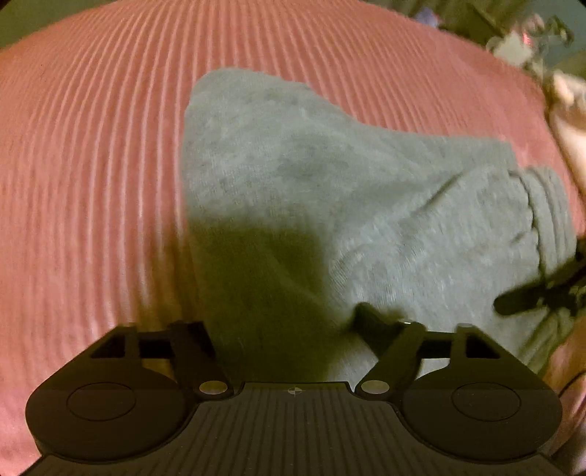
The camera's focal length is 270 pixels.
Q1. Say the depth of the spot at pixel (176,299). Give it in cm. Roughly is fine.
A1. 14 centimetres

Q2. Kindly provide the distance between the spot at pixel (438,96) and the spot at pixel (176,299). Give it in cm. Roughly is fine.
A2. 34 centimetres

Q3. Tell me the distance from the viewpoint to the spot at pixel (125,314). Give it in cm. Roughly is fine.
A3. 13 centimetres

Q4. From where the camera stands, is the spot at pixel (486,411) or the spot at pixel (438,96) closer?
A4. the spot at pixel (486,411)

Q5. What depth does the camera see the spot at pixel (97,59) at (cm)? Roughly is fine.
A5. 17 centimetres

Q6. Find the distance between the spot at pixel (208,146) and the camera. Give it in cm. Roughly is fine.
A6. 16 centimetres

Q7. What's the as-the-crow-flies distance from the spot at pixel (125,314) to the spot at pixel (152,269) (cm)? Roughly is fine.
A7. 3 centimetres

Q8. Tell me the distance from the camera to the spot at pixel (152,269). Give it in cm. Roughly is fine.
A8. 14 centimetres

